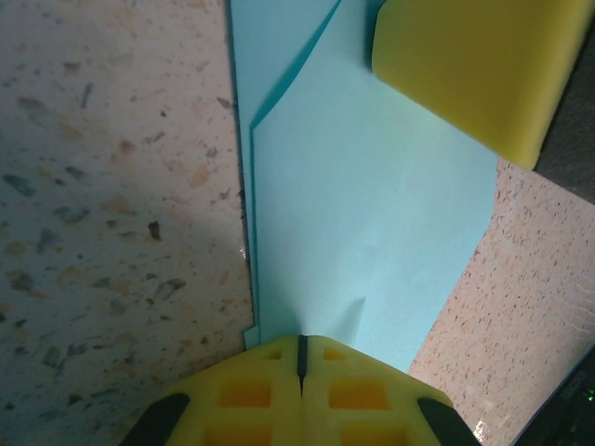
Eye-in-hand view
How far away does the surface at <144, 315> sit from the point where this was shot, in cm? 6.6 centimeters
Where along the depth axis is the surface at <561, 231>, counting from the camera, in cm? 20.0 centimeters
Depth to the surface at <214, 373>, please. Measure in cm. 7.1 centimeters
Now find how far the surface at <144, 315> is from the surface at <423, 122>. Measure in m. 0.084 meters
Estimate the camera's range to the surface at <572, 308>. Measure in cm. 26.3 centimeters
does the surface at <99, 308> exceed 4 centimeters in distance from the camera yes
